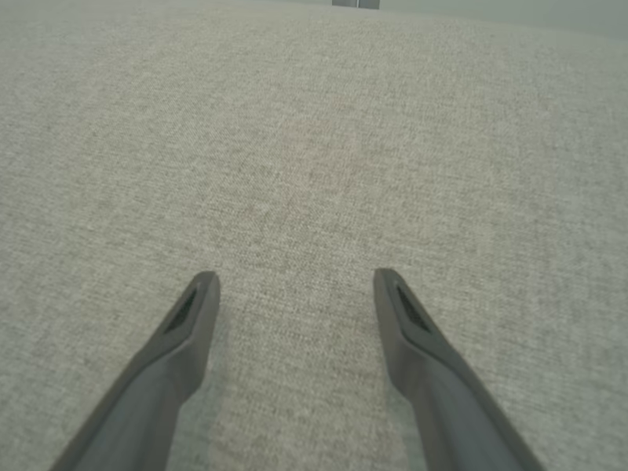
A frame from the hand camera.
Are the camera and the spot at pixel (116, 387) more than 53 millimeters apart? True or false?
True

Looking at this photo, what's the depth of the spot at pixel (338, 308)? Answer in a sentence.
The photo places the spot at pixel (338, 308) at a depth of 114 millimeters.

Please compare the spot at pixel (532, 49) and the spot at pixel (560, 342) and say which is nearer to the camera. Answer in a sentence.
Between the spot at pixel (560, 342) and the spot at pixel (532, 49), the nearer to the camera turns out to be the spot at pixel (560, 342).

